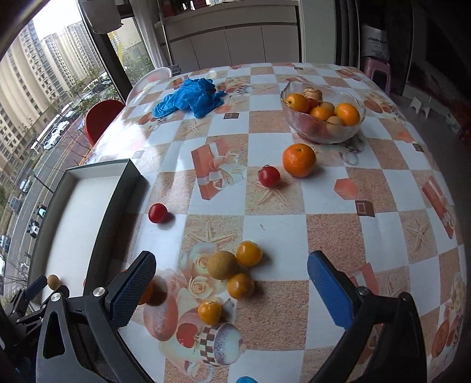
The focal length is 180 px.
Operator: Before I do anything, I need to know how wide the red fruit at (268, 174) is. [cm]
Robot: About 2 cm
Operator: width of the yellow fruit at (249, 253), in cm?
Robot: About 2 cm
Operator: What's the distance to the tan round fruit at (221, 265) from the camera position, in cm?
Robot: About 14 cm
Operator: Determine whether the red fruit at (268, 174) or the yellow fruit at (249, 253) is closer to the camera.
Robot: The yellow fruit
